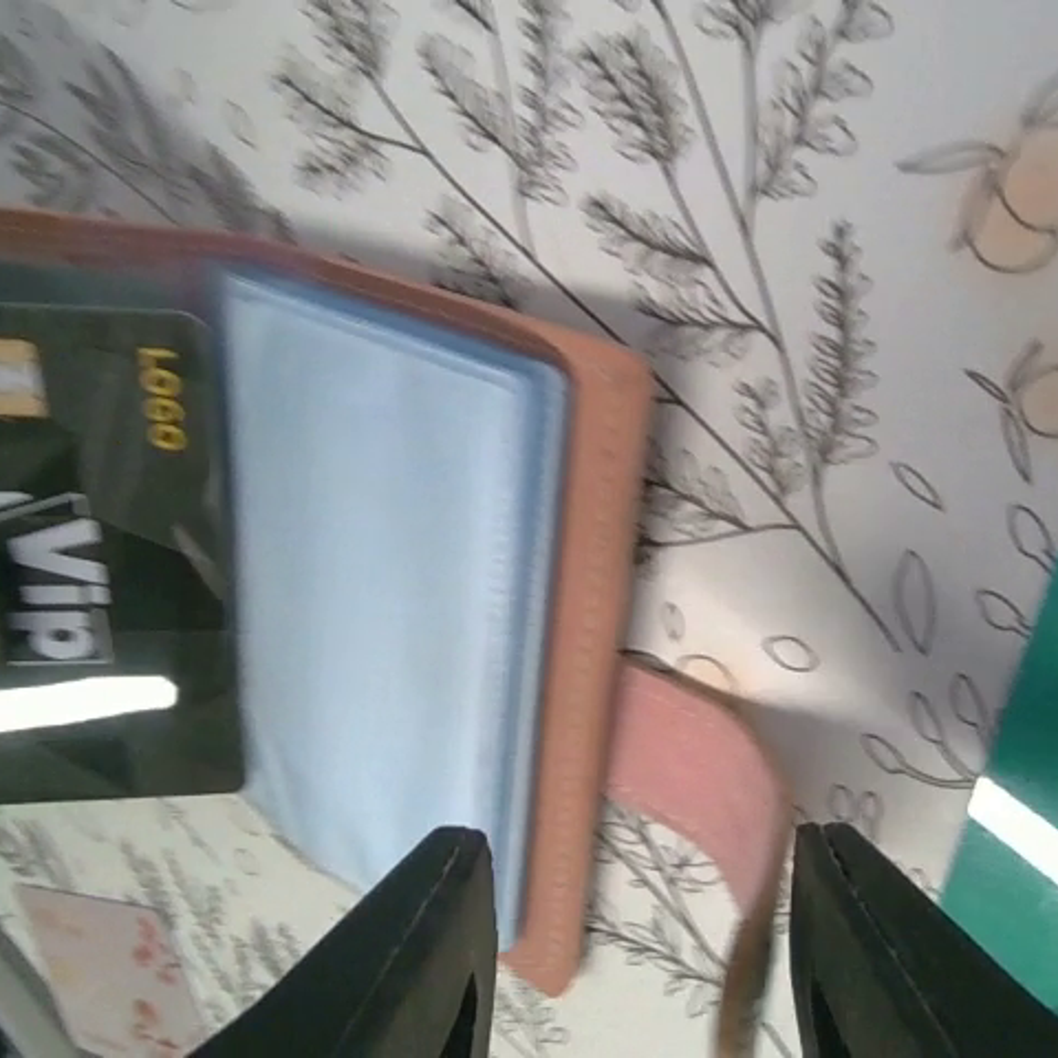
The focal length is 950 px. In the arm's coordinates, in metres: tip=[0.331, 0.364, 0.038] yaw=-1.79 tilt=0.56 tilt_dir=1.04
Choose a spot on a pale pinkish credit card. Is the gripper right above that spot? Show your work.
Pale pinkish credit card: pixel (104, 937)
Where the gripper would land: (776, 751)
Gap right in the image ≈ -0.194 m
Gap up in the image ≈ -0.110 m
Image right, in the arm's axes = (cos(yaw), sin(yaw)) = (cos(-1.79), sin(-1.79)) = (-0.217, -0.976)
Image up, in the arm's axes = (-sin(yaw), cos(yaw)) = (0.976, -0.217)
Move = gap right × image right + gap up × image up = -0.194 × (-0.217, -0.976) + (-0.110) × (0.976, -0.217) = (-0.065, 0.213) m
New position = tip + move = (0.331, 0.364) + (-0.065, 0.213) = (0.266, 0.577) m
Distance to move = √((-0.065)² + 0.213²) = 0.223 m
Lined up (within 0.02 m)? 0.223 ≥ 0.02, so no
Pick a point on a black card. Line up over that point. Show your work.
Black card: pixel (25, 413)
Where the gripper would land: (776, 751)
Gap right in the image ≈ -0.105 m
Gap up in the image ≈ 0.041 m
Image right, in the arm's axes = (cos(yaw), sin(yaw)) = (cos(-1.79), sin(-1.79)) = (-0.217, -0.976)
Image up, in the arm's axes = (-sin(yaw), cos(yaw)) = (0.976, -0.217)
Move = gap right × image right + gap up × image up = -0.105 × (-0.217, -0.976) + 0.041 × (0.976, -0.217) = (0.063, 0.094) m
New position = tip + move = (0.331, 0.364) + (0.063, 0.094) = (0.394, 0.458) m
Distance to move = √(0.063² + 0.094²) = 0.113 m
Lined up before the move (within 0.02 m)? 0.113 ≥ 0.02, so no
